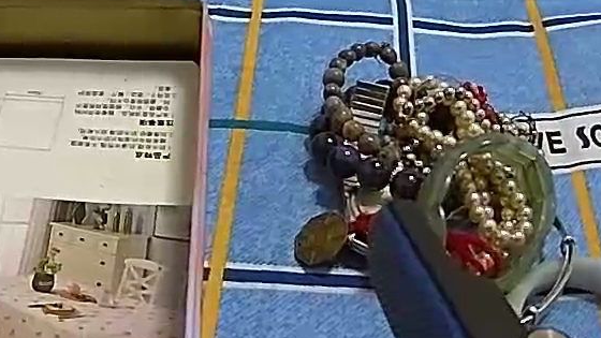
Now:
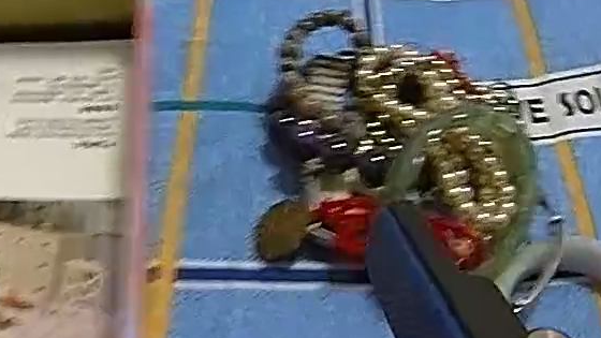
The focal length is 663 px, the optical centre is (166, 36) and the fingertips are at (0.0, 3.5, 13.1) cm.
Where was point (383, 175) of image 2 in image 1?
[415, 193]
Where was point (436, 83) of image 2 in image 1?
[465, 112]
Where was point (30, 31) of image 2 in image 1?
[91, 48]
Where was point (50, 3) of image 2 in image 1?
[112, 23]
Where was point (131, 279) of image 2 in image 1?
[188, 278]
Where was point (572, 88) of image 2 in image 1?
[589, 122]
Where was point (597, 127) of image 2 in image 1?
out of view
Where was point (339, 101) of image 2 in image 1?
[377, 125]
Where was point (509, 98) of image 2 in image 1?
[531, 129]
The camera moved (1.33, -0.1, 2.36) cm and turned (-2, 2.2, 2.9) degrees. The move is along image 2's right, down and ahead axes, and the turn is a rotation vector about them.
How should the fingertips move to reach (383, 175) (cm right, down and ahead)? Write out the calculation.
Match in image 1: (415, 193)
Lens distortion: too large to triangulate
Depth by eye: about 21.5 cm
Right of the camera: about 7.4 cm
Down from the camera: about 4.8 cm
Offset = (right, down, depth) - fingertips = (7.4, 4.8, 21.5) - (0.0, 3.5, 13.1) = (7.4, 1.3, 8.4) cm
If I closed now, would that point be between the fingertips? no
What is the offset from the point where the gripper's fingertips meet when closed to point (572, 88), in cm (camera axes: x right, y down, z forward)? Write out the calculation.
Match in image 1: (589, 122)
Lens distortion: too large to triangulate
Depth by eye: about 25.2 cm
Right of the camera: about 17.9 cm
Down from the camera: about 2.3 cm
Offset = (right, down, depth) - fingertips = (17.9, 2.3, 25.2) - (0.0, 3.5, 13.1) = (17.9, -1.2, 12.1) cm
If I closed now, would that point be between the fingertips? no
